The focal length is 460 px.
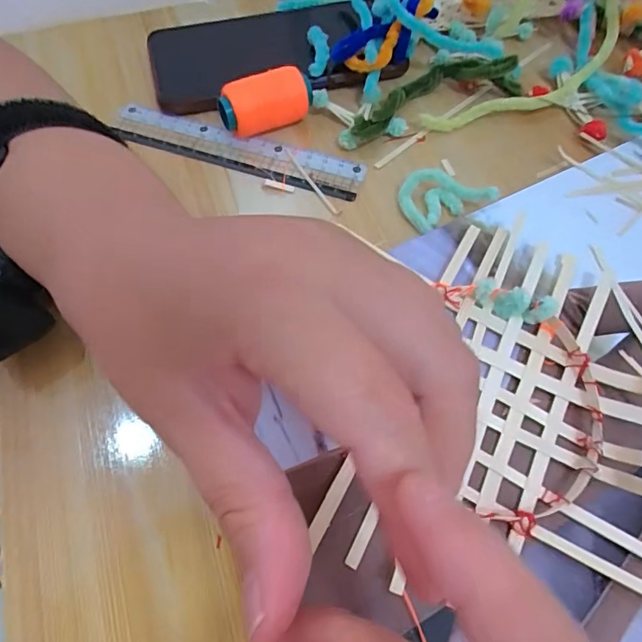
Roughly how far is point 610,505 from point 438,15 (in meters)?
0.339

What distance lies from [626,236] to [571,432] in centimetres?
11.8

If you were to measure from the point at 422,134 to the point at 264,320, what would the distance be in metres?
0.234

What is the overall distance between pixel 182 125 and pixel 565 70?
0.836ft

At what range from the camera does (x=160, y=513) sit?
0.187m

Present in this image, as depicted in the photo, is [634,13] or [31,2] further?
[31,2]

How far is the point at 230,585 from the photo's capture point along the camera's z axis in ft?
0.580

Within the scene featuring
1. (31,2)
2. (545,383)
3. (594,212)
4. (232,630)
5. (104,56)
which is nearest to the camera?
(232,630)

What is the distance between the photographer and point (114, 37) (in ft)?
1.032

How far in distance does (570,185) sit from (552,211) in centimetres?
2.4

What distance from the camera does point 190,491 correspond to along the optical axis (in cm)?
18.9

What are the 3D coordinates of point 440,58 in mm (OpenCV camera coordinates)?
(81, -178, 312)

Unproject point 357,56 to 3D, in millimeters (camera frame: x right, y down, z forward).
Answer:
(23, -164, 287)

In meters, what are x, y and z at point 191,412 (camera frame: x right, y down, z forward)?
(-0.033, 0.023, 0.116)

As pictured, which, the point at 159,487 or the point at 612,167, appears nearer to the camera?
the point at 159,487

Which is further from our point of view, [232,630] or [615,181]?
[615,181]

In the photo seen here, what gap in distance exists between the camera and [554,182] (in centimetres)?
26.2

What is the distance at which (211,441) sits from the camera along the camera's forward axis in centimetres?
11.4

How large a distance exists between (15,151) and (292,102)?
0.154 m

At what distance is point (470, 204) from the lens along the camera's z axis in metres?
0.256

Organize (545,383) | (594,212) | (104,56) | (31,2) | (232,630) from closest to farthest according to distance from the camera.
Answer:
(232,630), (545,383), (594,212), (104,56), (31,2)

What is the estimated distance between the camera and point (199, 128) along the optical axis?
286mm

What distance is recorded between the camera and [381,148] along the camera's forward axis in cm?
28.0
